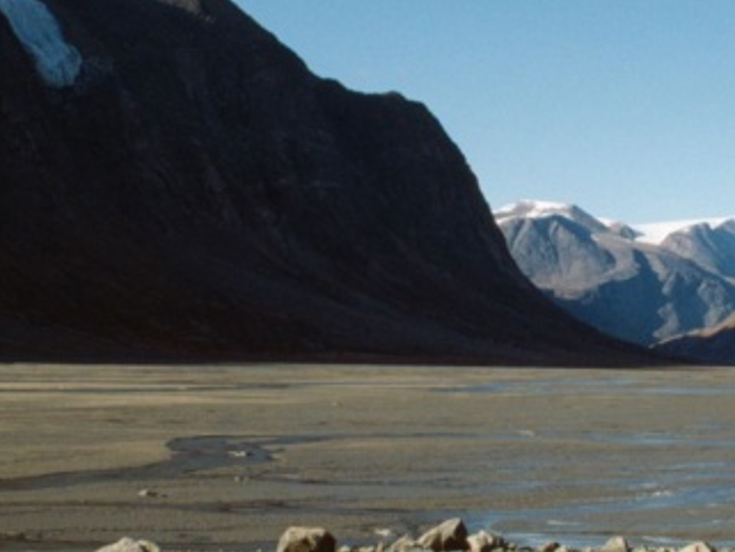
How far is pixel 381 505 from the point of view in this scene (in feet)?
63.3

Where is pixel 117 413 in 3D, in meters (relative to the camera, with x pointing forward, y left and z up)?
(35.55, 6.26, -3.52)

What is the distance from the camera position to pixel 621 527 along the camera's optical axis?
56.4ft

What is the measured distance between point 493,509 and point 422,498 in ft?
4.83

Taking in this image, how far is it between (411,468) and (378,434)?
24.0 feet

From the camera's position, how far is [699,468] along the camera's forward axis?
81.5 ft

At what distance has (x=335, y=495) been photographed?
20076 millimetres

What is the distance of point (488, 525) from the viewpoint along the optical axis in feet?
57.2

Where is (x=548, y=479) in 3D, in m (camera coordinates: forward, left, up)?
(22.74, -3.11, -3.47)

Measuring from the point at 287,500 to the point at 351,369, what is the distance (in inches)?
2300

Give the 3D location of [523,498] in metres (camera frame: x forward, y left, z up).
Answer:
(20.27, -2.39, -3.36)

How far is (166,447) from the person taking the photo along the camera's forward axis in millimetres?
26890

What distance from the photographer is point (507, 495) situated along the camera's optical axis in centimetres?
2054

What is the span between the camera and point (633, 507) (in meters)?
19.4

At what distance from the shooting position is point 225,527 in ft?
54.8

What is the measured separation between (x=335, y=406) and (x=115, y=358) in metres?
40.3
